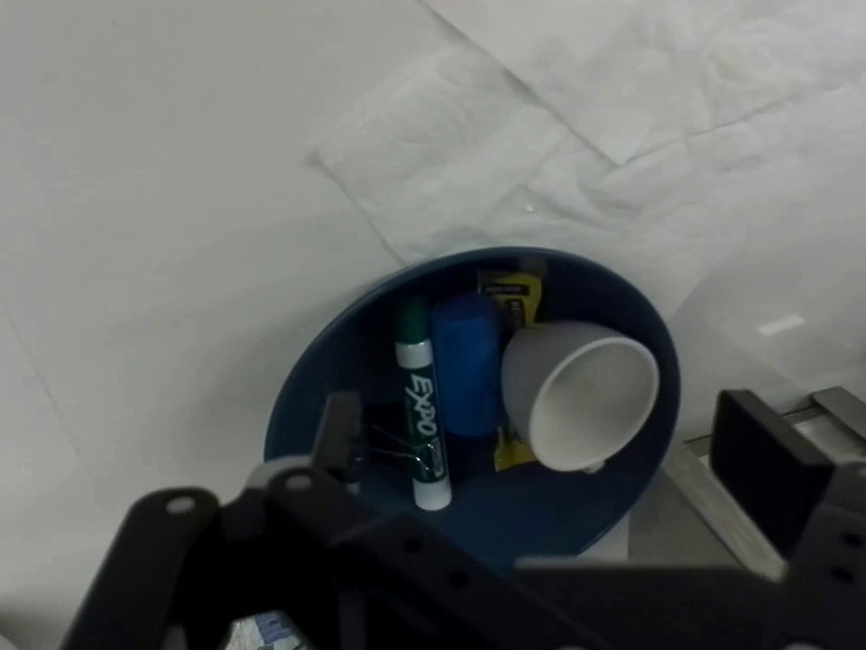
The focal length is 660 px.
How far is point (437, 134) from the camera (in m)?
0.269
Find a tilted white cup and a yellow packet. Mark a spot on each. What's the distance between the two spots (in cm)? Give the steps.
Tilted white cup: pixel (589, 397), depth ~ 28.8 cm
Yellow packet: pixel (512, 290), depth ~ 29.8 cm
Gap in the image plane ~ 5.7 cm
Depth gap = 29.8 - 28.8 = 1.0 cm
Straight-line distance = sqrt(gap in the image plane**2 + depth gap**2) = sqrt(5.7**2 + 1.0**2) = 5.8 cm
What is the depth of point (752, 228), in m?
0.327
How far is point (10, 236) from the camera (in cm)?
25.0
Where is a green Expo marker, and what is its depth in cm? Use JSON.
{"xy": [424, 406], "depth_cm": 30.6}
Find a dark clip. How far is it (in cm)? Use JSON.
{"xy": [386, 428], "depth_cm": 32.6}
